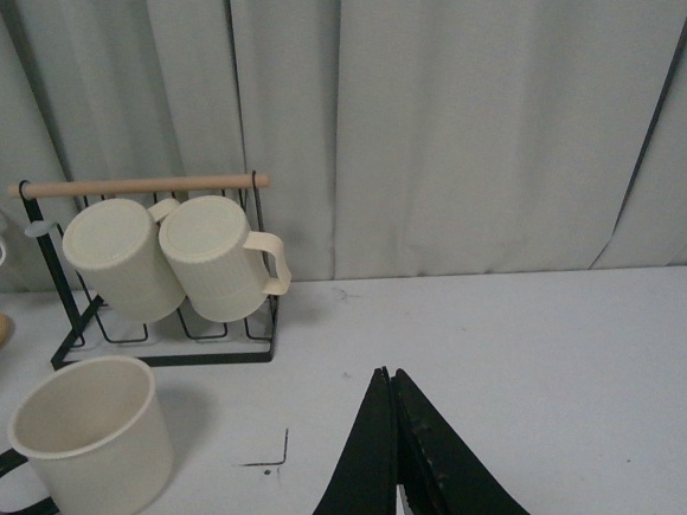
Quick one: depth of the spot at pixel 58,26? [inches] 16.7 inches
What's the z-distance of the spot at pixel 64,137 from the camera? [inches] 19.2 inches
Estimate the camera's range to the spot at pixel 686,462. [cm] 37.6 centimetres
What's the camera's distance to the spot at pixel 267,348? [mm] 499 millimetres
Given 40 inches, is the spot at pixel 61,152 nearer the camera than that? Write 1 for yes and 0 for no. 1
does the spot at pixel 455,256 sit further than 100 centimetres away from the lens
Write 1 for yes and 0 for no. 0
